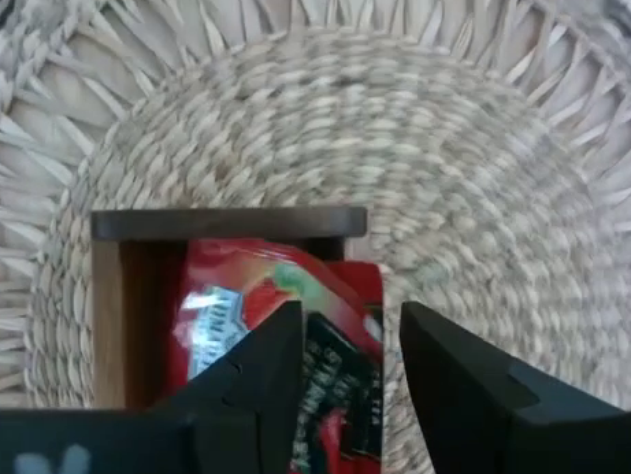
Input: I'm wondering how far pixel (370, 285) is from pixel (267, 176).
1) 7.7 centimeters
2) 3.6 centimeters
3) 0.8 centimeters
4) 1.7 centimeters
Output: 1) 7.7 centimeters
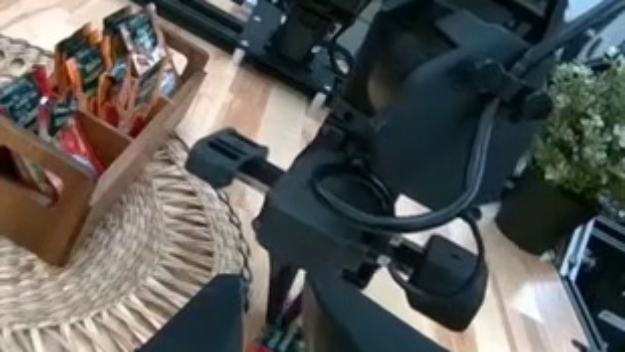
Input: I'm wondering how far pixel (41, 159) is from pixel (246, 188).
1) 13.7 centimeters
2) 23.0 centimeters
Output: 2) 23.0 centimeters
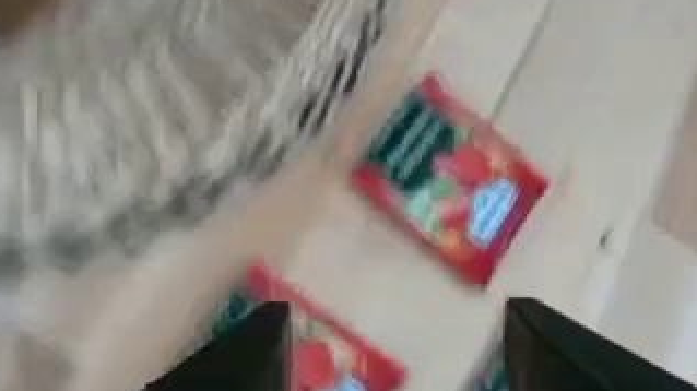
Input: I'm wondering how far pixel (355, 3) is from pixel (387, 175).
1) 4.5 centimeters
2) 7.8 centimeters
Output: 2) 7.8 centimeters
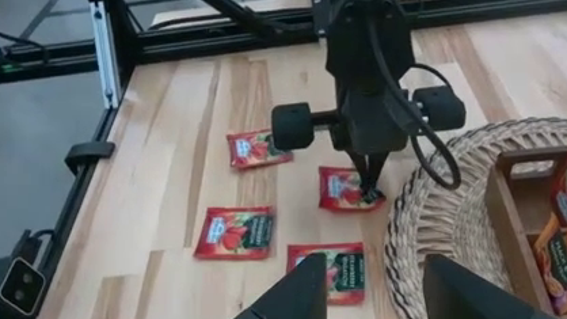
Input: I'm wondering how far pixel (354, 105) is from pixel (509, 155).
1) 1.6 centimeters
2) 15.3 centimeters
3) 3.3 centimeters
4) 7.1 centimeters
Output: 2) 15.3 centimeters
